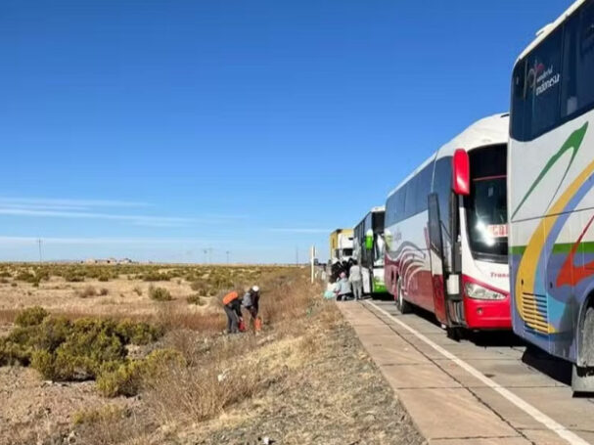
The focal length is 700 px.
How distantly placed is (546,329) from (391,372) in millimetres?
2627

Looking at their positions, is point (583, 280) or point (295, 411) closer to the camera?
point (583, 280)

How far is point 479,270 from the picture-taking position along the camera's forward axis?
12.2 meters

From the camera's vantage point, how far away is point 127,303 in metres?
46.0

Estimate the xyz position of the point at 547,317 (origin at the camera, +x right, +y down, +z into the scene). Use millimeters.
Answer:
(2835, 1075, 7828)

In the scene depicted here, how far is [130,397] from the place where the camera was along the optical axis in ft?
55.4

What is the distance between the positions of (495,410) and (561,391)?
142 cm

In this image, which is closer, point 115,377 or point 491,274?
point 491,274

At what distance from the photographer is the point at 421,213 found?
55.6 ft

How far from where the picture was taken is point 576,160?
6.80 metres

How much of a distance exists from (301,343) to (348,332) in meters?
1.24

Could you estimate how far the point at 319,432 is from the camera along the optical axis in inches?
306

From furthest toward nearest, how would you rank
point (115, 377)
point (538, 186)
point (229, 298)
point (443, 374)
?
point (229, 298) → point (115, 377) → point (443, 374) → point (538, 186)

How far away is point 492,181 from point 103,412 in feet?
28.8

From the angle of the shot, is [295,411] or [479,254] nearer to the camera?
[295,411]

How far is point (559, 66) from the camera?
755 cm

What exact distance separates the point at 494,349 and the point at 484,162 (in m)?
3.33

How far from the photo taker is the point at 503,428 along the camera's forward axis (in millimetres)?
6588

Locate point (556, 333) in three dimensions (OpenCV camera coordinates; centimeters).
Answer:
(284, 122, 757)

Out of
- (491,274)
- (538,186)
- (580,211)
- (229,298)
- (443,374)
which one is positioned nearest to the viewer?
(580,211)

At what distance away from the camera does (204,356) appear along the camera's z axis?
20.8m

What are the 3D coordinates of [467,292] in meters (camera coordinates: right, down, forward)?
(3.00, 1.24, 12.25)

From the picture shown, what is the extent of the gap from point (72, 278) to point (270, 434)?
72.7m
